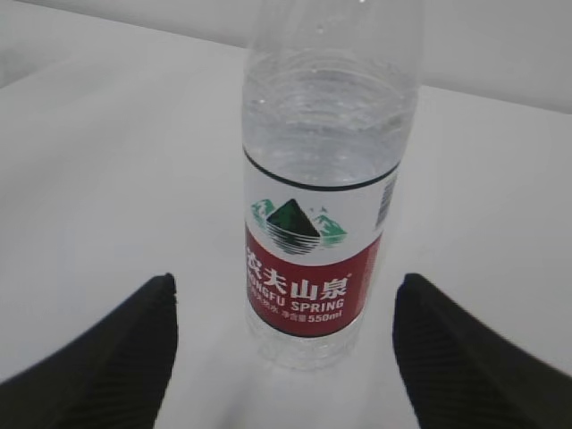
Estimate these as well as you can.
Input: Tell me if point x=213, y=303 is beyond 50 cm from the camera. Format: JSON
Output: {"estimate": false}
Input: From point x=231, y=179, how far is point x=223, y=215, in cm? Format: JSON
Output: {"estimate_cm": 4.6}
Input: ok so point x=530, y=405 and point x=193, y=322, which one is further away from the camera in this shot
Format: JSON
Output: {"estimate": "point x=193, y=322"}
